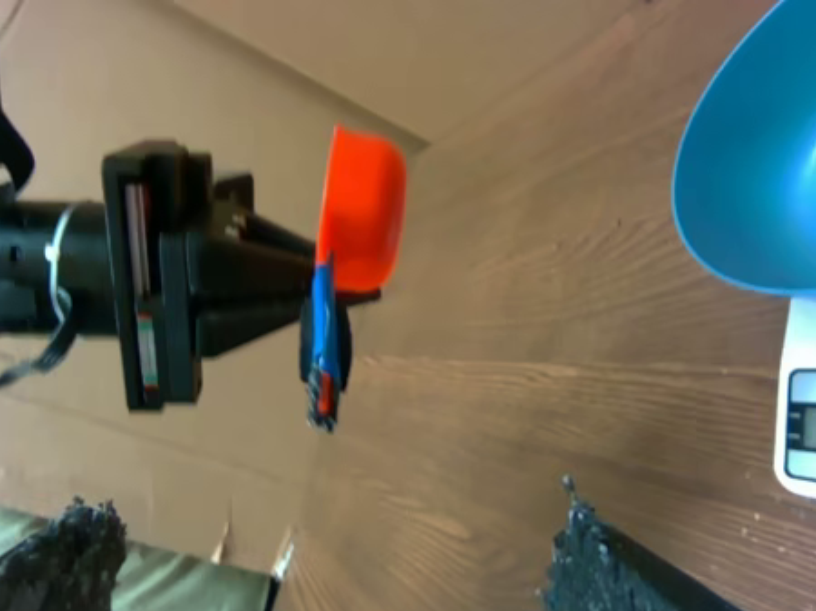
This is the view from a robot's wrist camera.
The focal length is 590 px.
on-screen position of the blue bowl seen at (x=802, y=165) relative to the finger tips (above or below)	above
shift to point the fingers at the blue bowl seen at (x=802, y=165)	9 inches right / 1 inch up
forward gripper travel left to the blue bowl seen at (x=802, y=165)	10 inches
